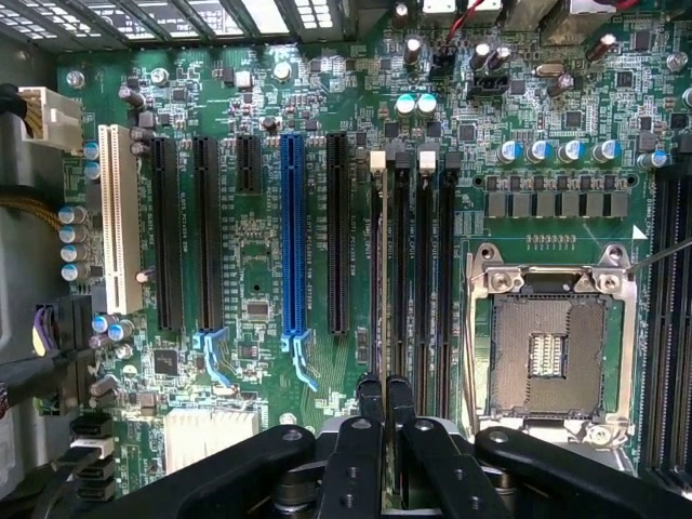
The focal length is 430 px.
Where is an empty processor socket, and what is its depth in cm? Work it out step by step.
Position in the image: (547, 350)
Edge pixels: (546, 416), (550, 293)
Apparent span = √((550 − 546)² + (416 − 293)²) = 123 px
Physical span ≈ 5.8 cm
Distance = focal length × physical span ÷ apparent span = 430 × 5.8 ÷ 123 = 20.3 cm
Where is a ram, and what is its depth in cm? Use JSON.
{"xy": [380, 271], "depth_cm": 19.7}
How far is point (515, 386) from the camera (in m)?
0.196
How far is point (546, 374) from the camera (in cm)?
19.5
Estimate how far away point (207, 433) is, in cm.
20.4
